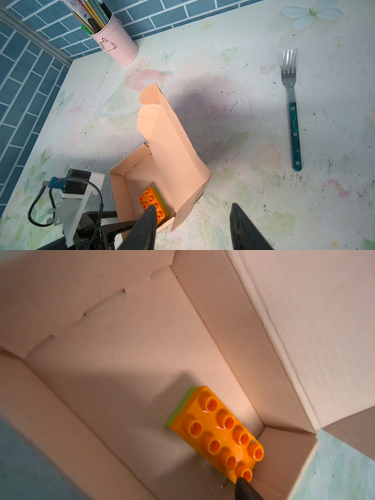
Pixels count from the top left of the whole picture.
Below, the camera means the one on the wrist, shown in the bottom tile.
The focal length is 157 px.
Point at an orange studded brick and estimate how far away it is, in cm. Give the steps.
Position in the image: (217, 433)
Edges: (203, 456), (236, 417)
Span in pixels = sqrt((236 - 203)**2 + (456 - 417)**2) = 51 px
Physical span ~ 3.2 cm
Depth = focal length * physical span / span in pixels = 157 * 3.2 / 51 = 9.9 cm
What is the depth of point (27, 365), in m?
0.078
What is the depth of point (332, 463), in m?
0.190
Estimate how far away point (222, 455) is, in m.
0.103
